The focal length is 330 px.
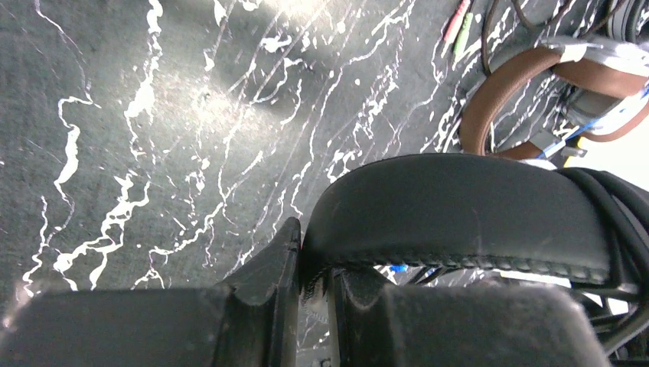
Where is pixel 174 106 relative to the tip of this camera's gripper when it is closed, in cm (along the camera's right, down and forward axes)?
(-10.3, -7.6, 9.0)

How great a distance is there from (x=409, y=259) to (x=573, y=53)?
34.3cm

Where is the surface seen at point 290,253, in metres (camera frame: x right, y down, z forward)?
(-0.008, 0.020, 0.100)

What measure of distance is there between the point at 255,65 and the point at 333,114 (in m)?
0.083

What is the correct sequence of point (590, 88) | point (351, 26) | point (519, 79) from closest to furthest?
point (351, 26) → point (519, 79) → point (590, 88)

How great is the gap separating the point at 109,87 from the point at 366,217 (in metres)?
0.212

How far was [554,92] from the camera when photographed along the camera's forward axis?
0.398 metres

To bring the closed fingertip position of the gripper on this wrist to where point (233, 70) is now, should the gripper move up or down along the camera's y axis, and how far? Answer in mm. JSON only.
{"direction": "up", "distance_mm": 102}

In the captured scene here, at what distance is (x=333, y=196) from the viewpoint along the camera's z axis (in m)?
0.097

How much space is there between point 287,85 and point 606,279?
23.2 cm

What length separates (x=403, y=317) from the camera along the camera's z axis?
0.104 ft

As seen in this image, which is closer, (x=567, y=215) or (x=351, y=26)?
(x=567, y=215)

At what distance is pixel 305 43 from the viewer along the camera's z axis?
25.0cm

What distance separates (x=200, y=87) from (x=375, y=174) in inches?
7.60

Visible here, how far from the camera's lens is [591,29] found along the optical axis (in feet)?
1.129

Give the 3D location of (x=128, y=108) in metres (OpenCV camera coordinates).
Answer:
(-0.132, -0.055, 0.228)

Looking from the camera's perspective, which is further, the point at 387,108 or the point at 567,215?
the point at 387,108

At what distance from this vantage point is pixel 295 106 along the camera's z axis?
27.7 centimetres

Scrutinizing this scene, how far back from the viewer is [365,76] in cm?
28.6

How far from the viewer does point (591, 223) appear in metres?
0.077

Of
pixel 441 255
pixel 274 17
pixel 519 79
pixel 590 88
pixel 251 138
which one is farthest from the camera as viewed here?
pixel 590 88

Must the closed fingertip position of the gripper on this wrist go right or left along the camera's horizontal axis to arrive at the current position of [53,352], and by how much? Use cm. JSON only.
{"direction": "left", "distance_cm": 2.2}

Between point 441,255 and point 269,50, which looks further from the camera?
point 269,50

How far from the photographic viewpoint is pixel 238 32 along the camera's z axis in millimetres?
227

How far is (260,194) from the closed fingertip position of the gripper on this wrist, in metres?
0.176

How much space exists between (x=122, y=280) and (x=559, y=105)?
54.2 cm

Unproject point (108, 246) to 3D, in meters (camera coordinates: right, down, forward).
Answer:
(-0.183, 0.052, 0.285)
